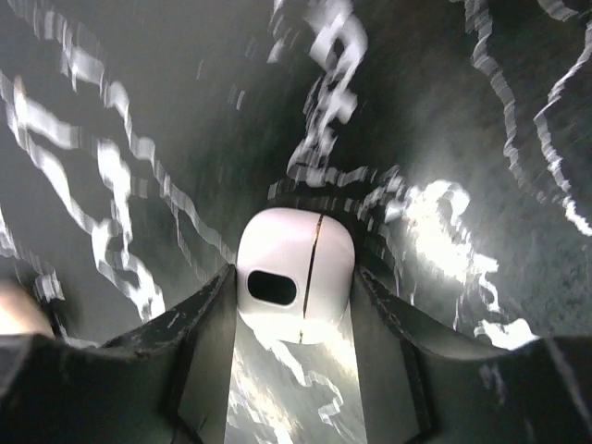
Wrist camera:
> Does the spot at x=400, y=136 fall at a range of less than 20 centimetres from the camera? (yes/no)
yes
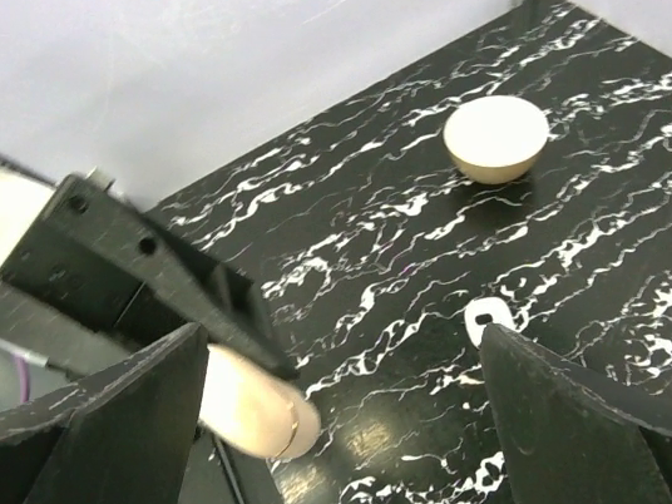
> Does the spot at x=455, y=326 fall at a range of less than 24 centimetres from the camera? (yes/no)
no
